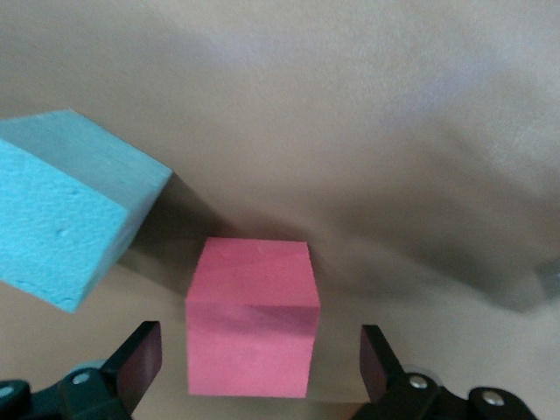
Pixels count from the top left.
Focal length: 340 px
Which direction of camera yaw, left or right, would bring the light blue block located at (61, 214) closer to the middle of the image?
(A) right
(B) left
B
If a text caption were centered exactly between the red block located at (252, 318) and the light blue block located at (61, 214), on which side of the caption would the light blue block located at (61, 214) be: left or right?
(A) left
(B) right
A
